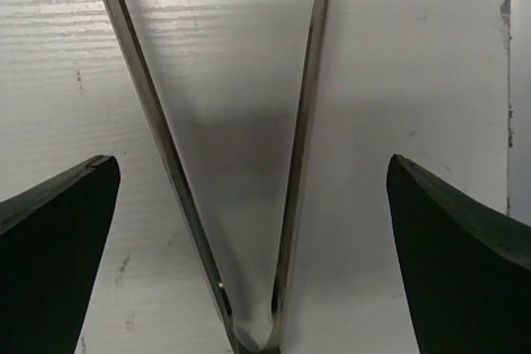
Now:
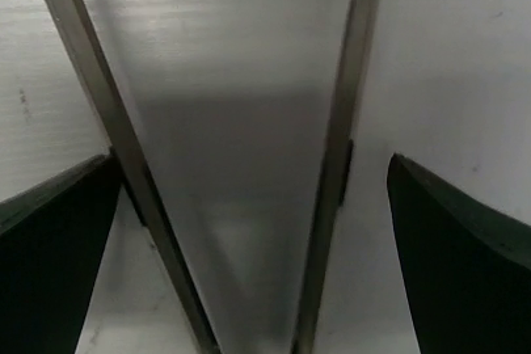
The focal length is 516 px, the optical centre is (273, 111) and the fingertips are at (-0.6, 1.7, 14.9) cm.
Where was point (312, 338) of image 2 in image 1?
[290, 271]
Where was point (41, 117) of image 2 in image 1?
[92, 92]
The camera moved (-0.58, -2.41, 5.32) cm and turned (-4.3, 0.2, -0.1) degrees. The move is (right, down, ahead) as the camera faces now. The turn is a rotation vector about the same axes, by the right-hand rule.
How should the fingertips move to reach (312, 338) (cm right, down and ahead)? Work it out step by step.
Match in image 1: (290, 271)
Lens distortion: small
Without the rotation = (290, 271) rotated by (4.3, -0.2, 0.1) degrees = (288, 229)
Shift in y = 229 − 338 = -109 px
Pixels from centre = 229 − 111 = 118 px
Depth = (focal length × move down − pixels from centre × move ahead) ÷ shift = (516 × (-2.41) − 118 × 5.32) ÷ (-109) = (-1243.56 − 627.76) ÷ (-109) = -1871.32 ÷ (-109) = 17.2 cm
Right of the camera = (x − centre x) × depth ÷ focal length = (312 − 273) × 17.2 ÷ 516 = 1.3 cm
Down from the camera = (y − centre y) × depth ÷ focal length = (338 − 111) × 17.2 ÷ 516 = 7.6 cm
Offset = (right, down, depth) − fingertips = (1.3, 7.6, 17.2) − (-0.6, 1.7, 14.9) = (1.9, 5.9, 2.3) cm
Between the fingers? no
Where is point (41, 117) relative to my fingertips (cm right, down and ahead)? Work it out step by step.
Match in image 1: (92, 92)
Lens distortion: small
Without the rotation = (92, 92) rotated by (4.3, -0.2, 0.1) degrees = (89, 53)
Shift in y = 53 − 117 = -64 px
Pixels from centre = 53 − 111 = -58 px
Depth = (focal length × move down − pixels from centre × move ahead) ÷ shift = (516 × (-2.41) − (-58) × 5.32) ÷ (-64) = (-1243.56 − (-308.56)) ÷ (-64) = -935 ÷ (-64) = 14.6 cm
Right of the camera = (x − centre x) × depth ÷ focal length = (41 − 273) × 14.6 ÷ 516 = -6.6 cm
Down from the camera = (y − centre y) × depth ÷ focal length = (117 − 111) × 14.6 ÷ 516 = 0.2 cm
Offset = (right, down, depth) − fingertips = (-6.6, 0.2, 14.6) − (-0.6, 1.7, 14.9) = (-6.0, -1.5, -0.3) cm
Between the fingers? no
